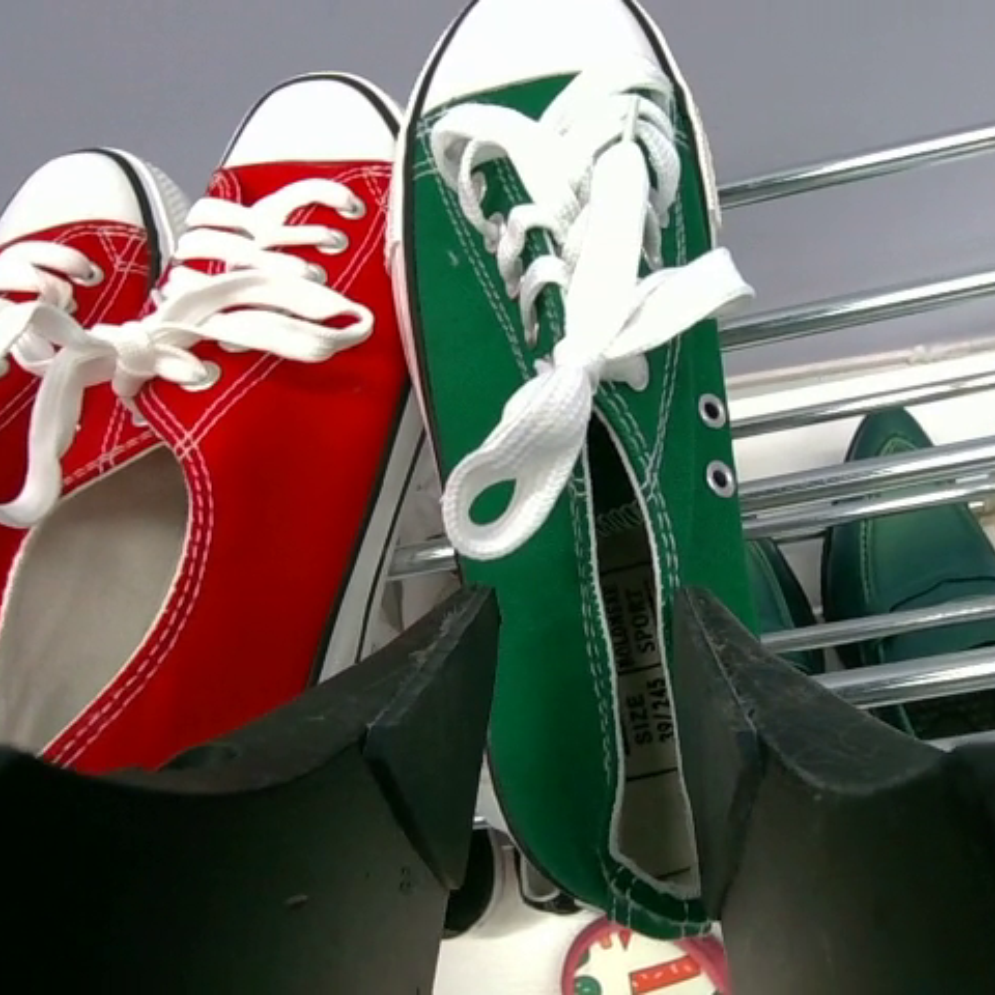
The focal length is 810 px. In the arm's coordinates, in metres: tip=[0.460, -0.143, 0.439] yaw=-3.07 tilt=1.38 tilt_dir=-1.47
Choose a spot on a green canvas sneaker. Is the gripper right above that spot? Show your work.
Green canvas sneaker: pixel (562, 280)
Where the gripper would land: (592, 616)
Offset right in the image: about -0.002 m
Offset up in the image: about 0.061 m
Image right, in the arm's axes = (cos(yaw), sin(yaw)) = (cos(-3.07), sin(-3.07)) = (-0.997, -0.072)
Image up, in the arm's axes = (-sin(yaw), cos(yaw)) = (0.072, -0.997)
Move = offset right * image right + offset up * image up = -0.002 * (-0.997, -0.072) + 0.061 * (0.072, -0.997) = (0.006, -0.061) m
Target = tip + move = (0.460, -0.143) + (0.006, -0.061) = (0.466, -0.204) m
Length of the move = sqrt(0.006^2 + (-0.061)^2) = 0.061 m
Lined up (within 0.02 m)? 0.061 >= 0.02, so no
